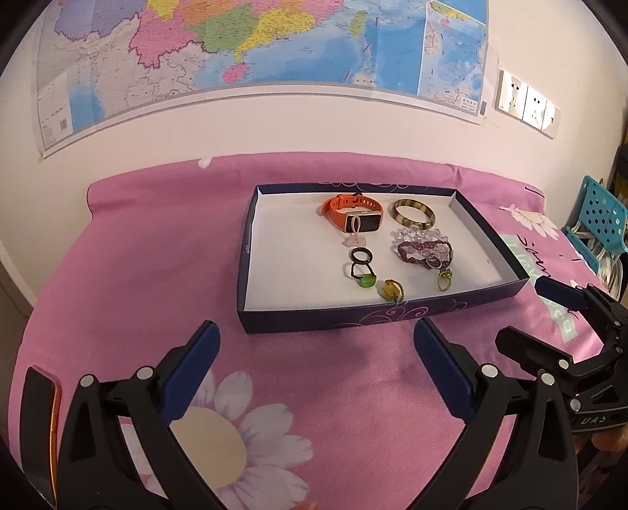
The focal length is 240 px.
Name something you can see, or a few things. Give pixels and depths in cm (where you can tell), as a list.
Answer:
- mottled bangle (414, 214)
- pink floral-sheeted bed (137, 267): 21.6 cm
- orange smartwatch (351, 214): 25.6 cm
- shallow dark-blue cardboard tray (392, 311): 17.5 cm

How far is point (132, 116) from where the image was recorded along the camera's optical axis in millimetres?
261

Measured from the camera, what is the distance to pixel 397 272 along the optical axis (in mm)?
230

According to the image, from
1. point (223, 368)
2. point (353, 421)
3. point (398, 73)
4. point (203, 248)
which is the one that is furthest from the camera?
point (398, 73)

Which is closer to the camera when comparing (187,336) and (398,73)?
(187,336)

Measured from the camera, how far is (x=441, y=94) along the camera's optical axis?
0.29m

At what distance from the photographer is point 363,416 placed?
132 mm

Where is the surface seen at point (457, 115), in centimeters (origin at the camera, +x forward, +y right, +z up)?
(31.7, 24.7, 23.9)

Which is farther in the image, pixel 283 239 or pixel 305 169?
pixel 305 169

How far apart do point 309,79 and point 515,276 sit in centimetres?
37.3

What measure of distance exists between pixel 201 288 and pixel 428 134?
0.40 metres

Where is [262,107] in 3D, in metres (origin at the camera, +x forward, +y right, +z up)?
(0.300, -0.078, 0.213)

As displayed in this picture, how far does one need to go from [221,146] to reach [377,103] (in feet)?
0.82

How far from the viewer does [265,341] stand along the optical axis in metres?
0.17

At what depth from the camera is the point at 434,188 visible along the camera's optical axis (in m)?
0.32

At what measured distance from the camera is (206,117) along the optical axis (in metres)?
0.30

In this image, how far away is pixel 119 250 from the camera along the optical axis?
0.23 meters

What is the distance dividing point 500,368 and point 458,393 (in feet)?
0.50
